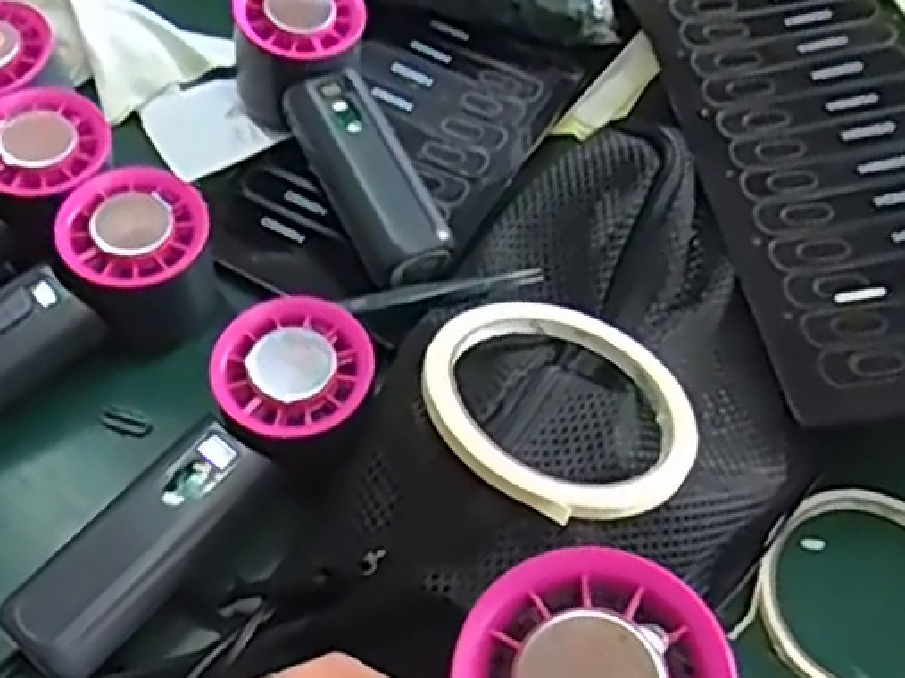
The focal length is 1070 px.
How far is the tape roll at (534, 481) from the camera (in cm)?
36.6
